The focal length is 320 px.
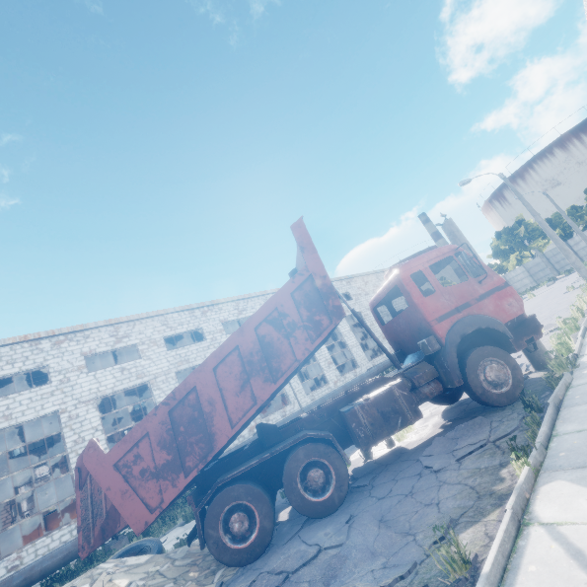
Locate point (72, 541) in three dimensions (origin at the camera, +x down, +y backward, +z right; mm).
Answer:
(8870, -11710, -7920)

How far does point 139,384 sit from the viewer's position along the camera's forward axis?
19.4 m

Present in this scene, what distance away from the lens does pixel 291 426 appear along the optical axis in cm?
698

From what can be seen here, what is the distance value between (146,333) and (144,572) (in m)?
16.3

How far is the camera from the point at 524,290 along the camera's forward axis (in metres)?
46.6

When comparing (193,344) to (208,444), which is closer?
(208,444)

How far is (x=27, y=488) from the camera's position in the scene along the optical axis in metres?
47.5

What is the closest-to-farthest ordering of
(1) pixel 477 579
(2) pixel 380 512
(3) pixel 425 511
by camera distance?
(1) pixel 477 579 < (3) pixel 425 511 < (2) pixel 380 512

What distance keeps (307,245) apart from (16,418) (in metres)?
17.5

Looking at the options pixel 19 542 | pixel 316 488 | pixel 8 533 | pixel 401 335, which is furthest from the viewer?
pixel 8 533

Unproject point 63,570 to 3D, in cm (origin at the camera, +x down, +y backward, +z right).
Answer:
(1052, -1244, -873)

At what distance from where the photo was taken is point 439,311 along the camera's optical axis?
7.12 m

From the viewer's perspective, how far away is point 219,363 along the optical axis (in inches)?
259

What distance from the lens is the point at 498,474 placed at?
4479 mm

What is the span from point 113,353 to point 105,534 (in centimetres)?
2179

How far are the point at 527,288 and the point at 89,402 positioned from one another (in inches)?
2001

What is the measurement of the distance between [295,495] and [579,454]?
14.6 ft

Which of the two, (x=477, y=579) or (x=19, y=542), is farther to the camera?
(x=19, y=542)

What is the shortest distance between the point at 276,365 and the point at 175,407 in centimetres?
213

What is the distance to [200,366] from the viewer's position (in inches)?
256

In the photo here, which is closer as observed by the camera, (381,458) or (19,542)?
(381,458)

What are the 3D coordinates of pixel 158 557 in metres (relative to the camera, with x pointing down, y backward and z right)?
(5.70, -7.03, -2.91)

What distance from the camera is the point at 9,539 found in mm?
15853
